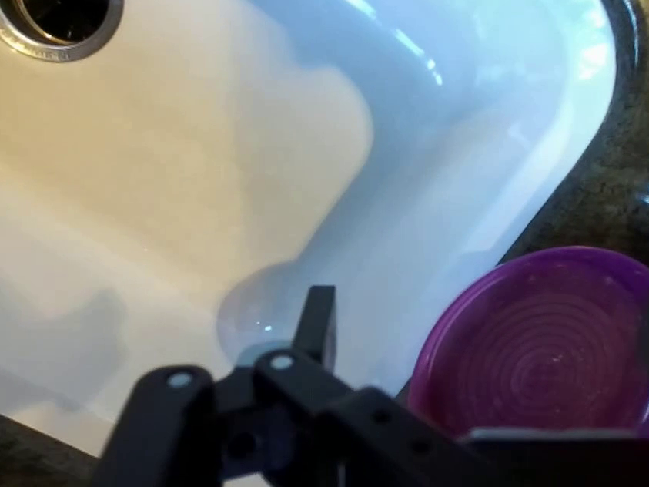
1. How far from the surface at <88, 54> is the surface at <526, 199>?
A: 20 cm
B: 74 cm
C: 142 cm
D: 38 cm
D: 38 cm
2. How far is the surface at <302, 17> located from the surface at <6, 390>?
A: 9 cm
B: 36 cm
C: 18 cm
B: 36 cm
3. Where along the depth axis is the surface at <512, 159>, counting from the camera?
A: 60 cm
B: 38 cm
B: 38 cm
